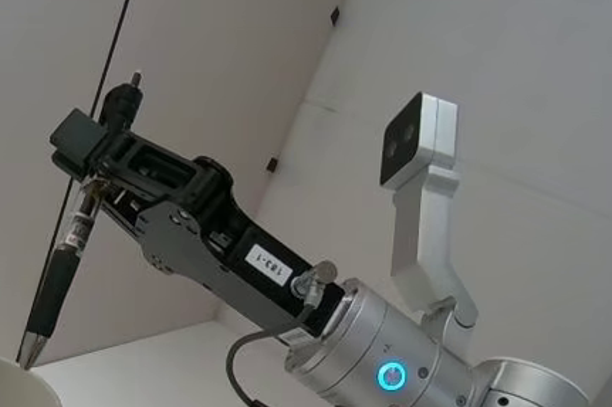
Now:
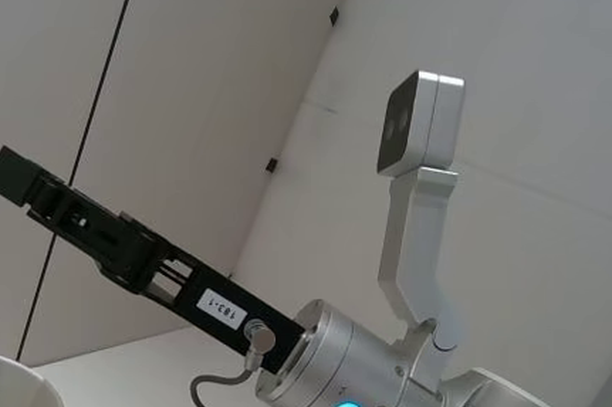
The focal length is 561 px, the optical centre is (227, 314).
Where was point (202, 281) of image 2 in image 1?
moved
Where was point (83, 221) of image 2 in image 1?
moved
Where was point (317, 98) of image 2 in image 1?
[318, 98]
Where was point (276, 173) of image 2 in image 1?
[276, 173]
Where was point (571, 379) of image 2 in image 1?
[572, 380]
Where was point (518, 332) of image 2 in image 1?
[519, 333]
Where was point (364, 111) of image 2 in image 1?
[365, 111]
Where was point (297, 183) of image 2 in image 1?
[298, 183]
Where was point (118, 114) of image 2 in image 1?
hidden
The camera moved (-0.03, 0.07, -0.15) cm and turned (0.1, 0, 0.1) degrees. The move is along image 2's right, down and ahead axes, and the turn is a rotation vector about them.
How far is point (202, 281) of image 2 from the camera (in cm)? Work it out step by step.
In image 1: it moved, so can't triangulate
Estimated depth ≈ 24.9 cm
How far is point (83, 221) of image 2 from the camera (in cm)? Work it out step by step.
In image 1: it moved, so can't triangulate
Estimated depth ≈ 23.1 cm
